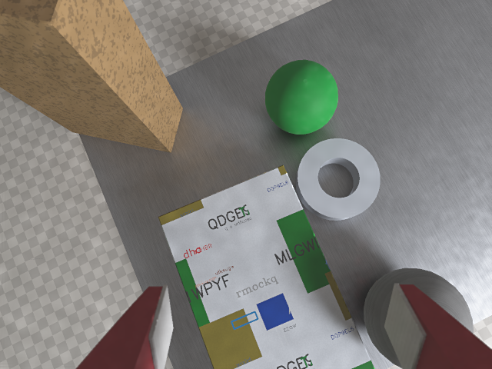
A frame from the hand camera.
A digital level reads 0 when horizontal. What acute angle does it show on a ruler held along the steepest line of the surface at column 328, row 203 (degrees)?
0 degrees
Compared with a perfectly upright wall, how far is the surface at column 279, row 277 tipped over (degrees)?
90 degrees
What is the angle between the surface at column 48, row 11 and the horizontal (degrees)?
0 degrees
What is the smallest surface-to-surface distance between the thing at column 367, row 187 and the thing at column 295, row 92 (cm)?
1.0 cm
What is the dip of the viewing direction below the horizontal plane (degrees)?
79 degrees
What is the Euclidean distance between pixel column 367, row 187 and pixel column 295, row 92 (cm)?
9.2 cm
